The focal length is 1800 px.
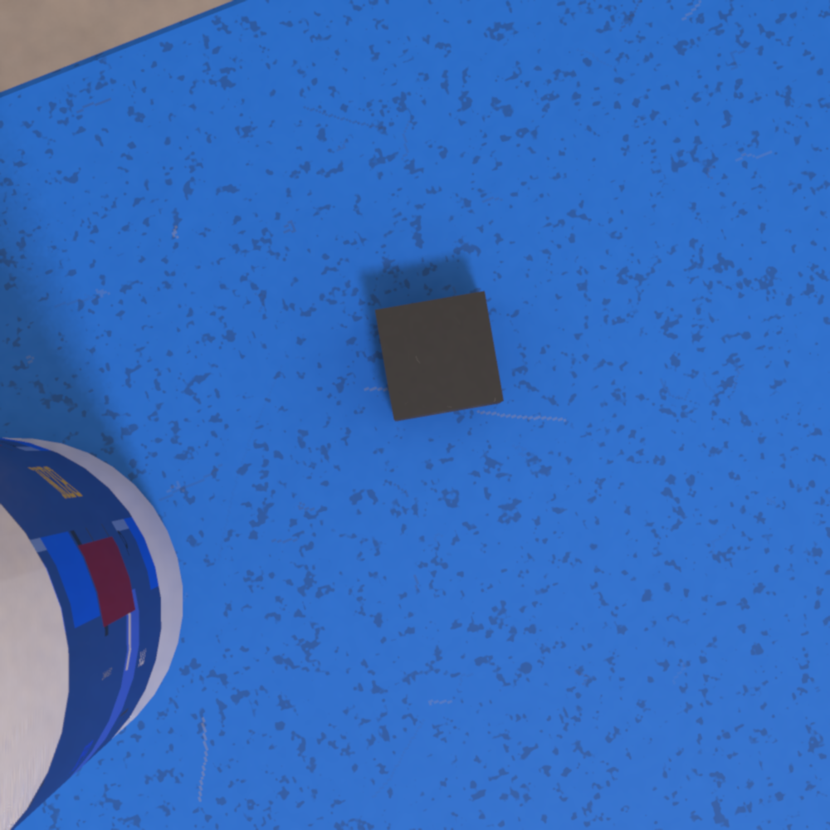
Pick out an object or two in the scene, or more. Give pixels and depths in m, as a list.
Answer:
- cube (439,356): 0.458 m

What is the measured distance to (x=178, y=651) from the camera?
0.485 m

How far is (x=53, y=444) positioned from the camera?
0.472m

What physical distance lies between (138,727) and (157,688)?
0.040 ft

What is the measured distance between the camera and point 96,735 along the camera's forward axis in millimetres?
385

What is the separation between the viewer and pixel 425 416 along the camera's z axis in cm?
48.4

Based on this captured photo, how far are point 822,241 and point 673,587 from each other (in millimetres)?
101

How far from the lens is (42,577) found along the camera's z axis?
326mm

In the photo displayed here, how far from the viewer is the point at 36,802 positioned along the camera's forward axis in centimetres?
34.0

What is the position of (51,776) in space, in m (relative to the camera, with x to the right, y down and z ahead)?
(-0.069, 0.068, 0.341)

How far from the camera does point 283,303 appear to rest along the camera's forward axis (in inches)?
19.17

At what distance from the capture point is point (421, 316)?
45.8 cm

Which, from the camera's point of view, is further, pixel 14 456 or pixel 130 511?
pixel 130 511

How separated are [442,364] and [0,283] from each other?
0.410ft

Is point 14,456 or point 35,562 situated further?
point 14,456

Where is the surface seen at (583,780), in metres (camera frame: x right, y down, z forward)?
(0.045, 0.098, 0.484)

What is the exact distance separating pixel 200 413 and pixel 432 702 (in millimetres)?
100

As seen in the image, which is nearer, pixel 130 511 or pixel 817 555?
pixel 130 511
